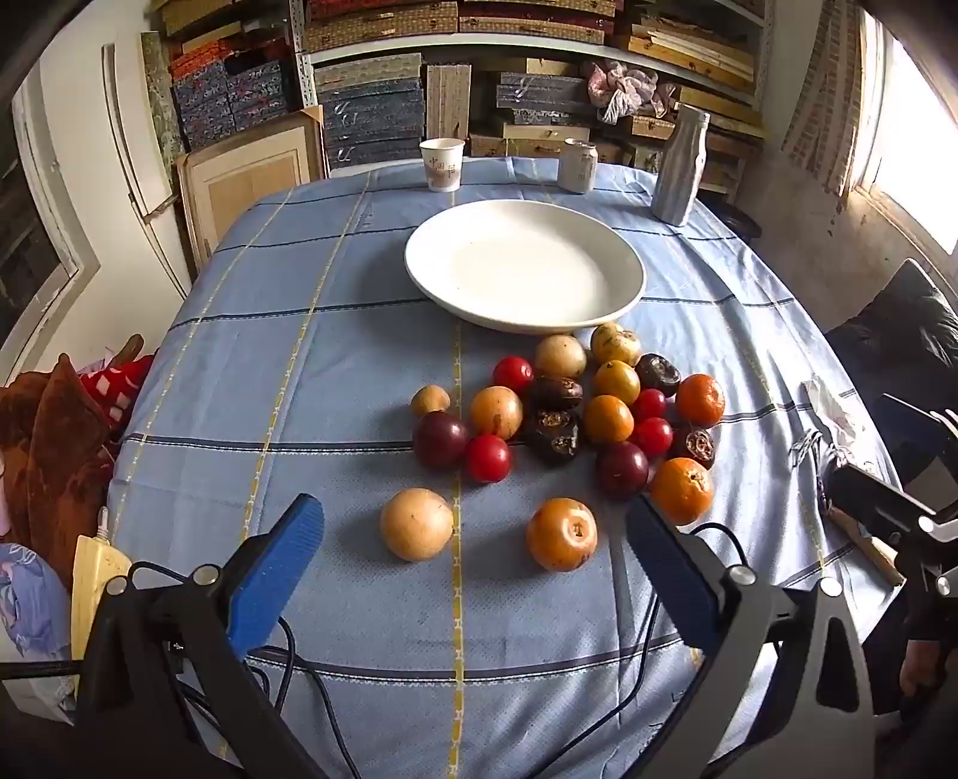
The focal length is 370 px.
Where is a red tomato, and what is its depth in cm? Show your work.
Location: (487, 453)
Edges: (488, 434), (488, 482)
Span in pixels = 482 - 434 = 48 px
True span: about 3.2 cm
Depth = focal length * true span / span in pixels = 370 * 3.2 / 48 = 24.7 cm
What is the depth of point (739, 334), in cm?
33.9
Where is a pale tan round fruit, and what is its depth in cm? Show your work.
Location: (417, 518)
Edges: (391, 498), (441, 549)
Span in pixels = sqrt((441 - 391)^2 + (549 - 498)^2) = 71 px
True span: about 4.3 cm
Depth = focal length * true span / span in pixels = 370 * 4.3 / 71 = 22.4 cm
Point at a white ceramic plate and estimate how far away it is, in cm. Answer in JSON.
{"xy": [514, 266], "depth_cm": 39.0}
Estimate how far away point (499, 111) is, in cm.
110.9
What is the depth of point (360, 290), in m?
0.38
